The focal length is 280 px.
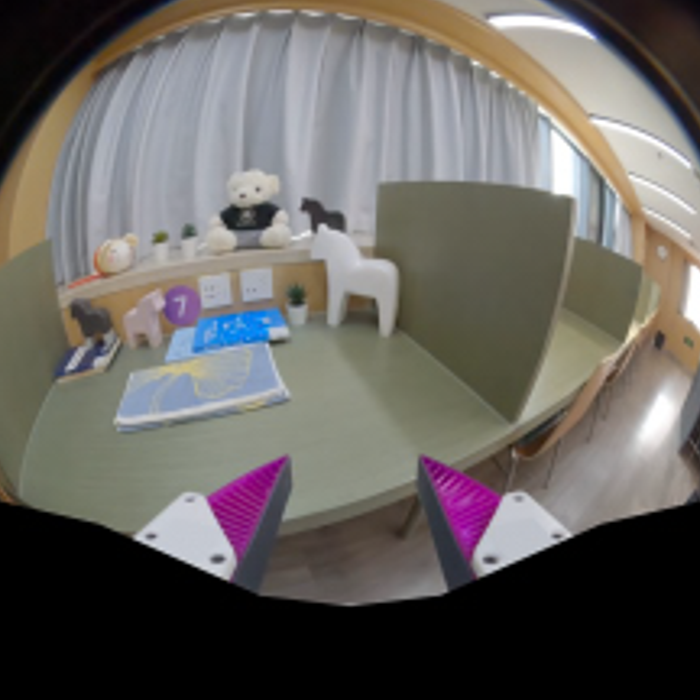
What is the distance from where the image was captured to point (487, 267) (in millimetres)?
441

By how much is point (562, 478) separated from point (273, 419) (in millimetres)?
1482

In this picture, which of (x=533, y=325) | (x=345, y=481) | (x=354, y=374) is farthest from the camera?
(x=354, y=374)

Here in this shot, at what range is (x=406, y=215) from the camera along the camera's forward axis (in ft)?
2.043

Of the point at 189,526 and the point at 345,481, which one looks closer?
the point at 189,526

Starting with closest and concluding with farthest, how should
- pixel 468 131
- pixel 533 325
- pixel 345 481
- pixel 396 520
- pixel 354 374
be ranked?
pixel 345 481 → pixel 533 325 → pixel 354 374 → pixel 396 520 → pixel 468 131

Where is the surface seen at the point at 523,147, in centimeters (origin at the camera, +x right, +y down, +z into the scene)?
(111.6, -130.3, 117.8)

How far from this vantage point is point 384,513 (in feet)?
3.299

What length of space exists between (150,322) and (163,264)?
7.15 inches

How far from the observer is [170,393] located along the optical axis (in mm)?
462

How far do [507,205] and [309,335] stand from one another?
0.542m

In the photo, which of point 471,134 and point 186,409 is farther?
point 471,134

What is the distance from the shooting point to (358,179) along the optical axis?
1.090 meters

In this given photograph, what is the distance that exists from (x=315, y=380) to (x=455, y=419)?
273mm

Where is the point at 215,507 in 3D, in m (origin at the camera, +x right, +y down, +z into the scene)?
(-0.055, 0.064, 0.093)

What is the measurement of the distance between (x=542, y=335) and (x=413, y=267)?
0.365 m

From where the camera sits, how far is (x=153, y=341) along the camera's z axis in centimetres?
62.0

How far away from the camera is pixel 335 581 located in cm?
73.7

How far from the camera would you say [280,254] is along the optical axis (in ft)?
2.389

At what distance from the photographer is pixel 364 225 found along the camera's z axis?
123.4 cm

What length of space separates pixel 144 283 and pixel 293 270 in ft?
1.427

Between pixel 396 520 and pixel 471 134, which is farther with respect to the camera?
pixel 471 134

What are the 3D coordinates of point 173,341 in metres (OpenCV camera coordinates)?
(-0.454, -0.021, 0.627)
